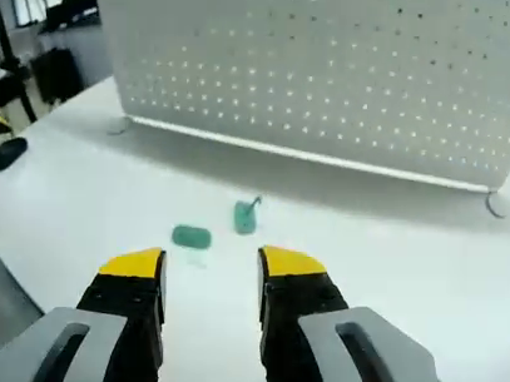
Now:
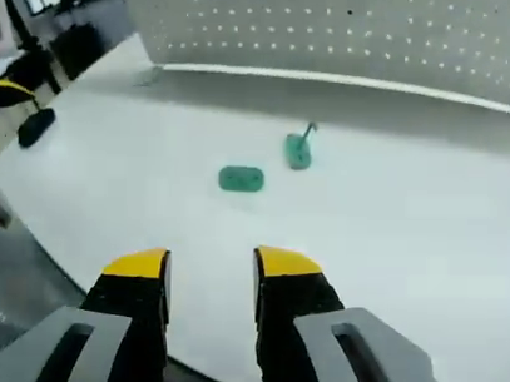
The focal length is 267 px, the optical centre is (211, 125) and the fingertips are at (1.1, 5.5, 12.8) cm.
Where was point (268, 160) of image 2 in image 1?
[216, 224]
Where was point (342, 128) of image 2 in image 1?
[287, 199]
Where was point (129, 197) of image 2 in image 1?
[90, 239]
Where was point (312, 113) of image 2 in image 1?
[260, 182]
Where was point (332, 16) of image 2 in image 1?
[292, 98]
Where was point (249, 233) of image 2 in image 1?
[198, 286]
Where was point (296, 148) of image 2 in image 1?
[243, 215]
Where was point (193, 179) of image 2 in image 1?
[148, 232]
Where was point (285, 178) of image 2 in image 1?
[231, 241]
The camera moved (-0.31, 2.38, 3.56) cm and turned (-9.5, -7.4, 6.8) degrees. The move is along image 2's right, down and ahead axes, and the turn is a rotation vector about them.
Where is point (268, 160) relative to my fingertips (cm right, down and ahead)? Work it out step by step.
Match in image 1: (216, 224)
Lens distortion: too large to triangulate
Depth by eye ≈ 26.7 cm
Right of the camera = (x − centre x) × depth ÷ focal length = (268 − 211) × 26.7 ÷ 267 = 5.7 cm
Down from the camera = (y − centre y) × depth ÷ focal length = (160 − 125) × 26.7 ÷ 267 = 3.5 cm
From the fingertips = (right, down, depth) − fingertips = (5.7, 3.5, 26.7) − (1.1, 5.5, 12.8) = (4.6, -2.0, 13.9) cm
Between the fingers? no
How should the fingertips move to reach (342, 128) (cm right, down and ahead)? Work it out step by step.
Match in image 1: (287, 199)
Lens distortion: too large to triangulate
Depth by eye ≈ 27.1 cm
Right of the camera ≈ 14.6 cm
Down from the camera ≈ 0.3 cm
From the fingertips = (right, down, depth) − fingertips = (14.6, 0.3, 27.1) − (1.1, 5.5, 12.8) = (13.5, -5.2, 14.3) cm
Between the fingers? no
